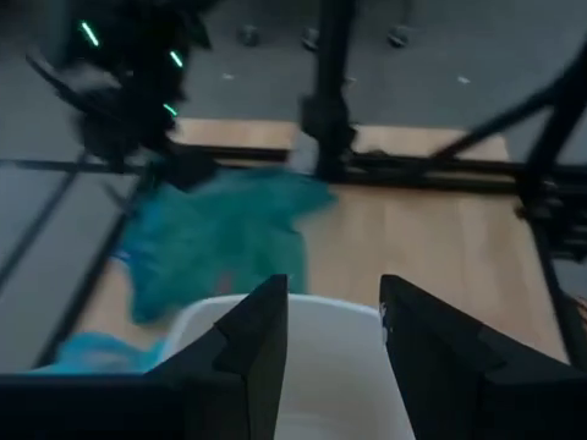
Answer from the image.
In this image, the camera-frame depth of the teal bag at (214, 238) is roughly 62.9 cm.
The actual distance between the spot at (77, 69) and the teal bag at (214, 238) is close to 30.5 cm.
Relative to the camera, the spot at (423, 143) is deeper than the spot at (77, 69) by 40.9 cm.
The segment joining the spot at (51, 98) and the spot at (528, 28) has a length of 325.7 cm.
